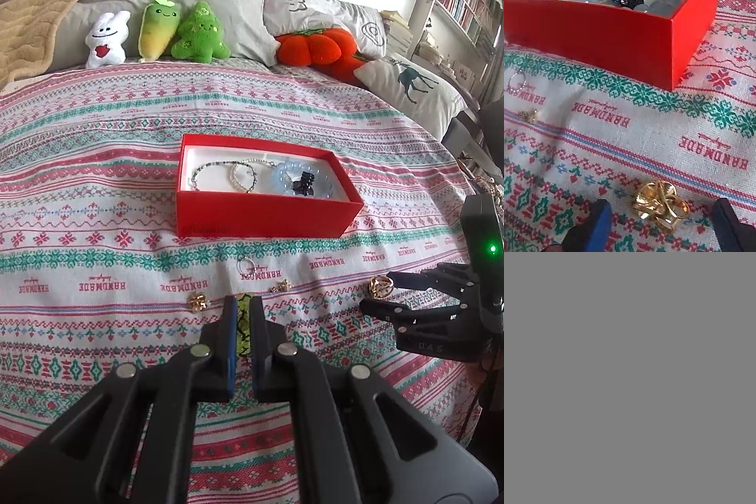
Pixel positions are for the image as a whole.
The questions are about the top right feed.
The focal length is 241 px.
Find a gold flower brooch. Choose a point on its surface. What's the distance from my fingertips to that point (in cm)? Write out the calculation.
Where the fingertips would meet: pixel (665, 209), depth ≈ 12.9 cm
Gold flower brooch: pixel (660, 205), depth ≈ 11.7 cm
Ahead = object depth - fingertip depth = 11.7 - 12.9 = -1.2 cm
Right of the fingertips ≈ -0.2 cm
Down from the fingertips ≈ -0.5 cm
Distance = √(ahead² + right² + down²) = √((-1.2)² + (-0.2)² + (-0.5)²) = 1.3 cm
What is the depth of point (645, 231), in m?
0.118
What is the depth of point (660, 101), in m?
0.147
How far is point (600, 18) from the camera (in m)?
0.115
